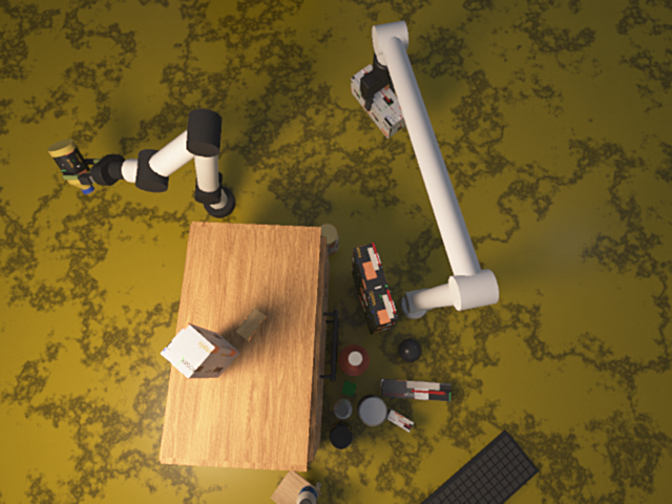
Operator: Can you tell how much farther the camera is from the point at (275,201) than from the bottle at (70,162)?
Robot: 0.29 metres
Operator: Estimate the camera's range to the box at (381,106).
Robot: 1.25 metres
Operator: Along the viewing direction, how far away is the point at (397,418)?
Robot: 1.23 metres
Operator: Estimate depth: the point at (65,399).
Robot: 1.33 metres
